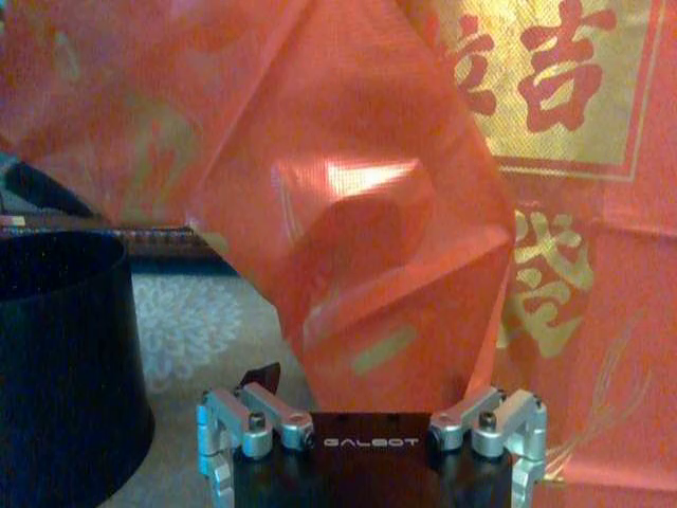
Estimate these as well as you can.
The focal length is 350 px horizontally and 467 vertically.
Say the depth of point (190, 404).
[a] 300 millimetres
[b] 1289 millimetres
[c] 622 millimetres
[c] 622 millimetres
